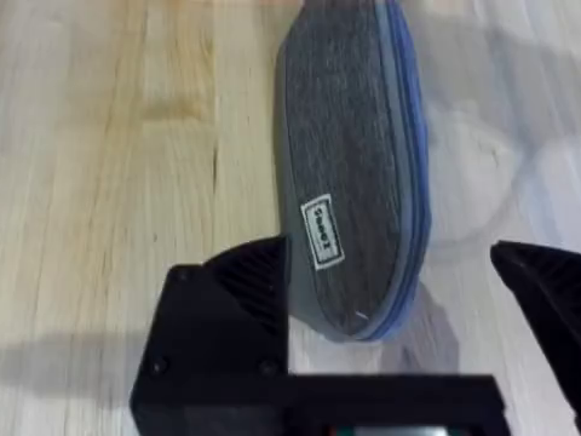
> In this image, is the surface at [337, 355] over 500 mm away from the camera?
No.
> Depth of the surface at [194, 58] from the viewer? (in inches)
The surface at [194, 58] lies at roughly 12.2 in from the camera.
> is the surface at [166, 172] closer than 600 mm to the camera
Yes.
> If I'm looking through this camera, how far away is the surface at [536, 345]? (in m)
The estimated depth of the surface at [536, 345] from the camera is 0.287 m.
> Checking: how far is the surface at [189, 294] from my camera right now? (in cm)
The surface at [189, 294] has a depth from the camera of 12.9 cm.
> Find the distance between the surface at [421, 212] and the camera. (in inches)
The distance from the camera to the surface at [421, 212] is 8.1 in.
